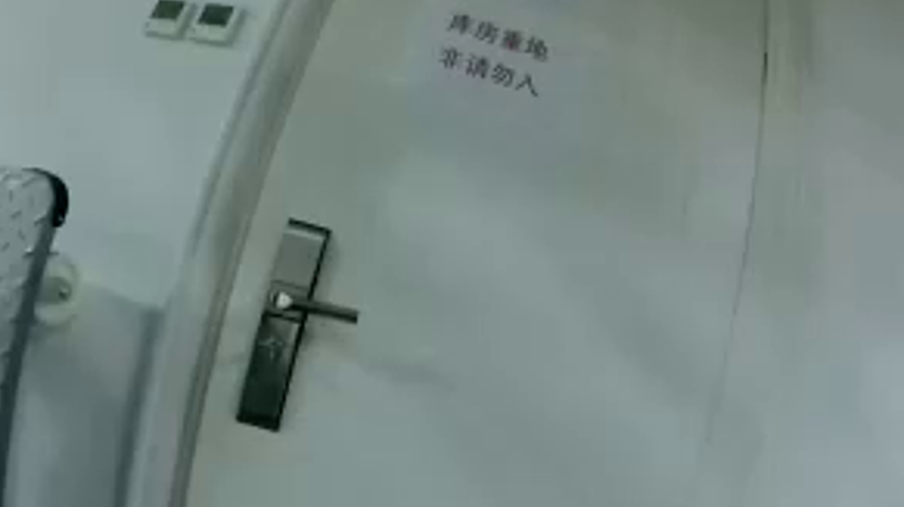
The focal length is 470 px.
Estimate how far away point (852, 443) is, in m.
0.818
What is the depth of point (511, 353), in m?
0.748
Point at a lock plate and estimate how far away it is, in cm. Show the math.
Pixel: (287, 331)
Endpoints: (279, 427), (330, 231)
Apparent size = sqrt((330 - 279)**2 + (427 - 231)**2) = 203 px
Physical size ~ 31.7 cm
Depth = focal length * physical size / apparent size = 470 * 31.7 / 203 = 73.4 cm
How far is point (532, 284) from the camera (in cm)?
75.8
